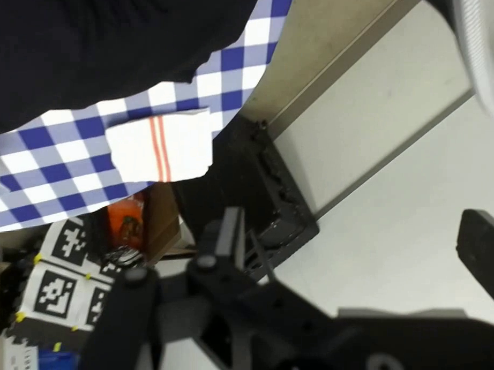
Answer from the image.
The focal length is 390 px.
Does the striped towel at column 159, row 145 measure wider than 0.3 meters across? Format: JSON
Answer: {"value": false}
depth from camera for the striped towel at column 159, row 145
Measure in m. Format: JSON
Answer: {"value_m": 0.702}
